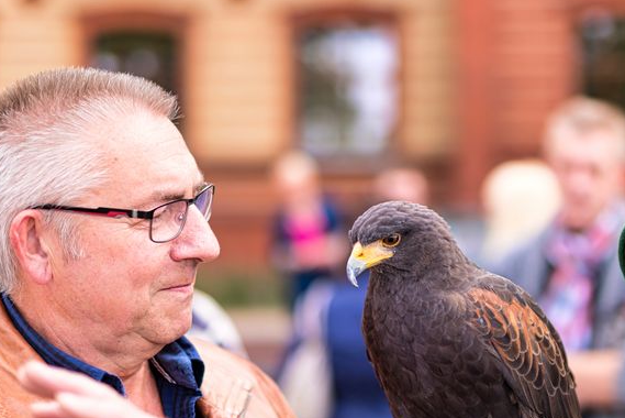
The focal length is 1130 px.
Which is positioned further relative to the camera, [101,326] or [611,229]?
[611,229]

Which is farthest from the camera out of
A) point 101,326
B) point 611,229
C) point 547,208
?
point 547,208

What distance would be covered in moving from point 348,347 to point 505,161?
1231cm

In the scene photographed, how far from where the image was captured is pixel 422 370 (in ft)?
7.77

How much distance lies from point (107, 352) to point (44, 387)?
0.77 metres

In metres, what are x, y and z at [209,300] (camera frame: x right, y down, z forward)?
(-0.38, 0.34, 4.25)

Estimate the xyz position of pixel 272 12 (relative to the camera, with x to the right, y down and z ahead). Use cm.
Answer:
(-60, -301, 1752)

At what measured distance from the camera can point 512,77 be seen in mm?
16928

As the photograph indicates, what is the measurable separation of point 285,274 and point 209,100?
15.8ft

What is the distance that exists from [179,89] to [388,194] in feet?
30.8

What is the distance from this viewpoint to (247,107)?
17.5m

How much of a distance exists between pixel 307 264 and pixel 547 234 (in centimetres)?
679

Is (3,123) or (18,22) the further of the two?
(18,22)

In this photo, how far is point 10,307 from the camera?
237 centimetres

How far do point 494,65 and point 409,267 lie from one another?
14718 mm

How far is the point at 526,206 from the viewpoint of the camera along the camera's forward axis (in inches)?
222

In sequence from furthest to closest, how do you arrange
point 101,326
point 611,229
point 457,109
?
point 457,109
point 611,229
point 101,326

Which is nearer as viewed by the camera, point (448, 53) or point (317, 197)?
point (317, 197)

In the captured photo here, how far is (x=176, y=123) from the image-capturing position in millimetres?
2547

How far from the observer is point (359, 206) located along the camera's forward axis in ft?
23.0

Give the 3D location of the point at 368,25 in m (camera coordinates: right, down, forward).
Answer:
(0.88, -2.85, 17.68)

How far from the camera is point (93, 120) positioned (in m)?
2.30

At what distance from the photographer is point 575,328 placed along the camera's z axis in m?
4.27
